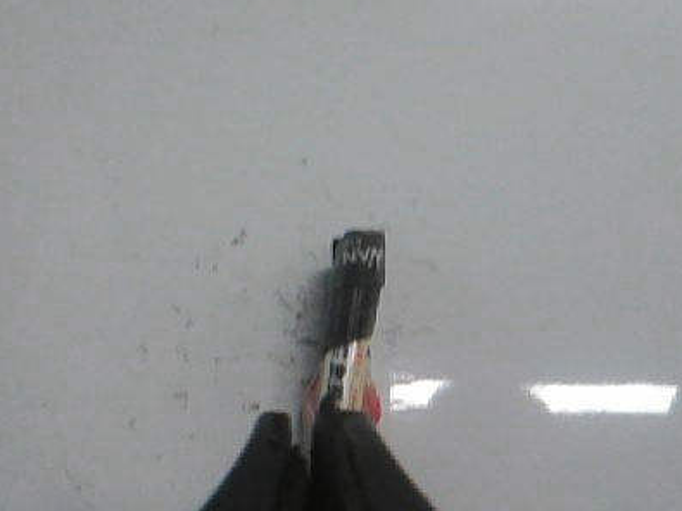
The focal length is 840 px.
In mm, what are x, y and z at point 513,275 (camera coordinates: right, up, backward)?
(70, -8, -346)

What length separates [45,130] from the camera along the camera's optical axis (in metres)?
0.357

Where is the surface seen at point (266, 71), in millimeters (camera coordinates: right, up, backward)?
(-32, 78, -363)

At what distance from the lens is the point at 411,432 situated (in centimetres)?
33.4

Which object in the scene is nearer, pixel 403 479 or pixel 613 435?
pixel 403 479

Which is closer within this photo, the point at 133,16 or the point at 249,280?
the point at 249,280

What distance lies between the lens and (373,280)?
317mm

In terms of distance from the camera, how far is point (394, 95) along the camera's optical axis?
0.361 metres

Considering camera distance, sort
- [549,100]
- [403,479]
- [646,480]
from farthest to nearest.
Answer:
1. [549,100]
2. [646,480]
3. [403,479]

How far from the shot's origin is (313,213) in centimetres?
35.0

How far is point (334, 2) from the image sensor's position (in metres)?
0.368

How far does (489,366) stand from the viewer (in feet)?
1.110

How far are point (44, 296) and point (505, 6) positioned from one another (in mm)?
229

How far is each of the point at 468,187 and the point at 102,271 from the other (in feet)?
0.507

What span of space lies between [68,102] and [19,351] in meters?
0.106

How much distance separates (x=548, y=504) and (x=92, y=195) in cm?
22.1

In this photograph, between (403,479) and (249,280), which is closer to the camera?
(403,479)

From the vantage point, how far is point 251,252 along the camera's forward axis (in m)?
0.346

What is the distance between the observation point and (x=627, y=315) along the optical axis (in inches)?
13.49

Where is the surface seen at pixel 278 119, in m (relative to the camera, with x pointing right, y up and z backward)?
(-0.026, 0.057, -0.358)

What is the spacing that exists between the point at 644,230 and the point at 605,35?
85 mm

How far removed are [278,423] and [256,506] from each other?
27mm

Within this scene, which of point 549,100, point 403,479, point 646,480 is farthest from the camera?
point 549,100
